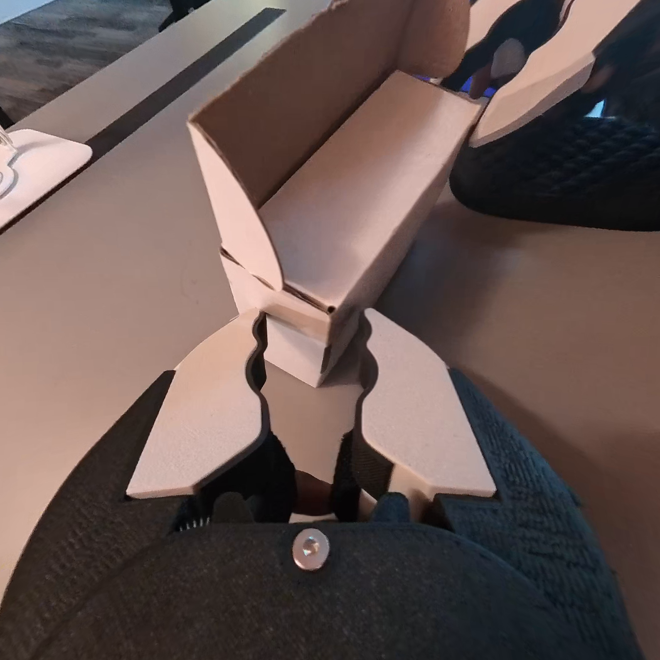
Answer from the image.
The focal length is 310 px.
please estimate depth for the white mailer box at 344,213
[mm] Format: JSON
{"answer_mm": 132}
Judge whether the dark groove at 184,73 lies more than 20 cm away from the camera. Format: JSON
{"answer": true}
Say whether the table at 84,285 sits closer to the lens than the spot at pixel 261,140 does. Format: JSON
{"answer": false}
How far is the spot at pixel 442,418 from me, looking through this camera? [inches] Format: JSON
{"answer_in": 3.1}
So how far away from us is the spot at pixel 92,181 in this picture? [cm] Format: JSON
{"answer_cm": 33.6}
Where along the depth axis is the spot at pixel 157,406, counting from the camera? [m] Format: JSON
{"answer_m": 0.078}
